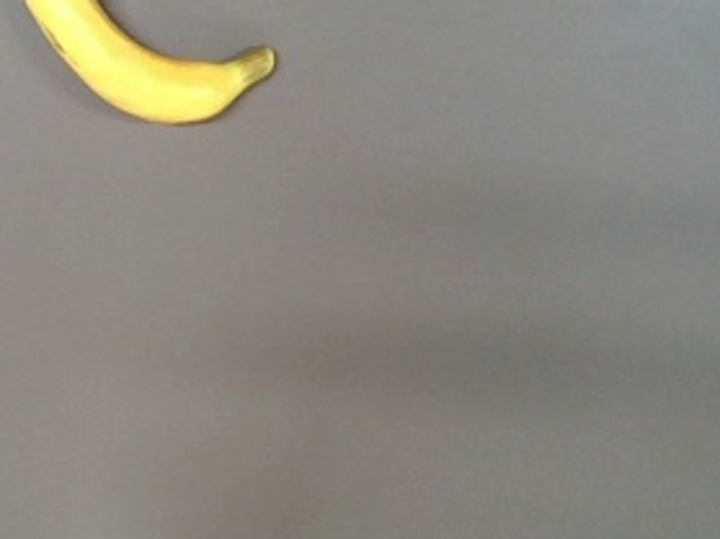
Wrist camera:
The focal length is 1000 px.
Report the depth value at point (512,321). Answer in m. 0.676 meters
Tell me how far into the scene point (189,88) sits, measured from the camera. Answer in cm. 58.1 centimeters
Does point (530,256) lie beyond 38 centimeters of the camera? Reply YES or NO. YES
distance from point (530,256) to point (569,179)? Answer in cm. 5.4 centimeters
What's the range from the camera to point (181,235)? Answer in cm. 63.4 centimeters
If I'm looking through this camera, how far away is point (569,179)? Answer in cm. 65.7 centimeters
